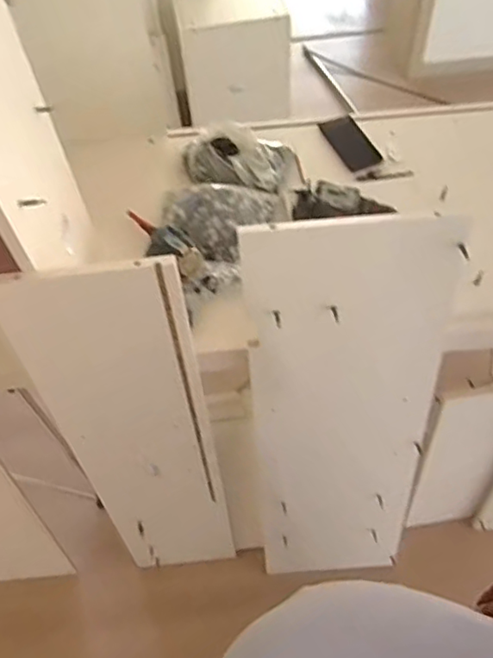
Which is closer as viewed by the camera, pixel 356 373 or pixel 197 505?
pixel 356 373

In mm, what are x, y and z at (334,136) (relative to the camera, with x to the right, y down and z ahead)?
(188, -407, 1274)

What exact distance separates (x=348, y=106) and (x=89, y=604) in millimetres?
2051

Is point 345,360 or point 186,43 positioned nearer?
point 345,360

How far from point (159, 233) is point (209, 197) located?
129 mm

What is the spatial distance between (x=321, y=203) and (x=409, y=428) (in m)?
0.465

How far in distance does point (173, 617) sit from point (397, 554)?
2.063 feet

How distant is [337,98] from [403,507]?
70.35 inches

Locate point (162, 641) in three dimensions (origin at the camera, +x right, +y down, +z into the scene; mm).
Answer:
(-228, 848, 1573)

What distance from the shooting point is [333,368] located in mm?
1027

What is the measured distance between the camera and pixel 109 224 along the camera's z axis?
119.7 cm

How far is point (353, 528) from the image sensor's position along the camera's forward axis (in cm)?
140.6

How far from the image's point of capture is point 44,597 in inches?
62.43

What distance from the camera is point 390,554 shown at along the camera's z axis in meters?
1.543

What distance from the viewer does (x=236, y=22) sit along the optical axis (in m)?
2.035

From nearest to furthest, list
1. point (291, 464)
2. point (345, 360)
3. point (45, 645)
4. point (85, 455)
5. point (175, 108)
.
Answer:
1. point (345, 360)
2. point (85, 455)
3. point (291, 464)
4. point (45, 645)
5. point (175, 108)

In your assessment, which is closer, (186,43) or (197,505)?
(197,505)

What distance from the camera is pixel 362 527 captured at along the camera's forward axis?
140.4cm

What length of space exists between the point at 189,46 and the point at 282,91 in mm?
363

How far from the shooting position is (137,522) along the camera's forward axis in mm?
1336

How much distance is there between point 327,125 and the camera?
1.291 meters

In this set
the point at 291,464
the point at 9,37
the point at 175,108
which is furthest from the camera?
the point at 175,108

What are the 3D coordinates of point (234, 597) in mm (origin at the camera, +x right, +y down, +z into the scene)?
(-31, 729, 1580)
